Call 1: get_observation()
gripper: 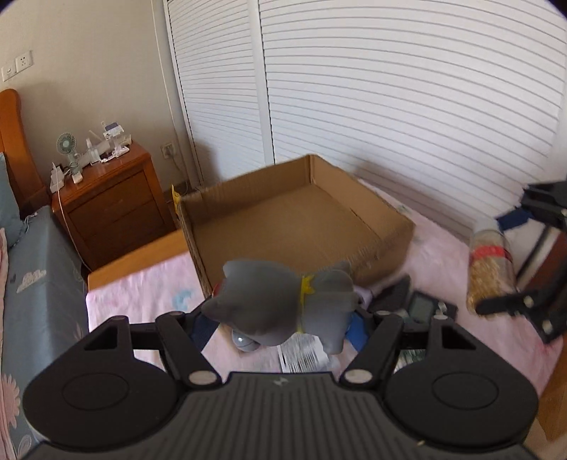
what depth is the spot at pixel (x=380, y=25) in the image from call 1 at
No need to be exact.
About 369 millimetres
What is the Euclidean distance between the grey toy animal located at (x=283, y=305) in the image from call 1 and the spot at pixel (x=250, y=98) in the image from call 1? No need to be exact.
About 873 millimetres
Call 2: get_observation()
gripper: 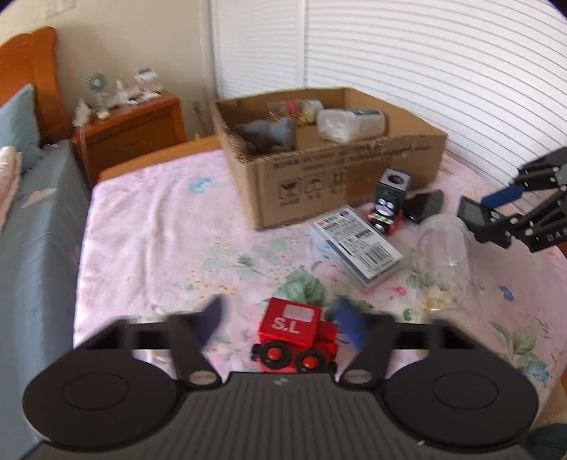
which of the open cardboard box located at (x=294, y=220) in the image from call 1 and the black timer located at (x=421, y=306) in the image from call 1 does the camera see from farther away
The open cardboard box
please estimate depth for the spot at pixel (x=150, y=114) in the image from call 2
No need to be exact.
About 889 millimetres
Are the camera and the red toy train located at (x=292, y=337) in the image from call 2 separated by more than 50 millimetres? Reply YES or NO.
YES
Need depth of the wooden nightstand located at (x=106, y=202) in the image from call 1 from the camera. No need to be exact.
About 909 millimetres
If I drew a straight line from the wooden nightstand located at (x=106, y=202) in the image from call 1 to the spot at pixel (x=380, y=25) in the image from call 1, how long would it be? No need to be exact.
About 1095 millimetres
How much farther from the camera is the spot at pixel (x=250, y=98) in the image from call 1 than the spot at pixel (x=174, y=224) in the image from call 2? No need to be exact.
551 millimetres
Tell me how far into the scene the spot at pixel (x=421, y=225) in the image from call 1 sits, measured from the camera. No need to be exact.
About 399 millimetres
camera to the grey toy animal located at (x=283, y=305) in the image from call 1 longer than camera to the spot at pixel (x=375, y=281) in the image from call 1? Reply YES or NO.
NO
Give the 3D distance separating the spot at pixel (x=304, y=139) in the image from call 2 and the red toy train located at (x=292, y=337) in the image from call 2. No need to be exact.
About 322 millimetres
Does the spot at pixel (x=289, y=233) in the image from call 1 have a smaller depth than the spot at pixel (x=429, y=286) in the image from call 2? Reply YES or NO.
NO
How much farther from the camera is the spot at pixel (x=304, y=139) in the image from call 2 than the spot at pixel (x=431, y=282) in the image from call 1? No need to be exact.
60 millimetres
